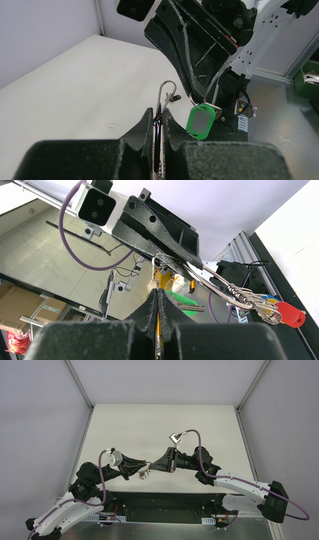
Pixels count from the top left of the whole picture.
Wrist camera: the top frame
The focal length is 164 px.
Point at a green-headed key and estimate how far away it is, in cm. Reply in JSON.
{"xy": [201, 121], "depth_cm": 14.1}
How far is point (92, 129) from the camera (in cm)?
49.7
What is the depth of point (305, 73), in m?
0.75
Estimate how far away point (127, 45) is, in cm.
87.5
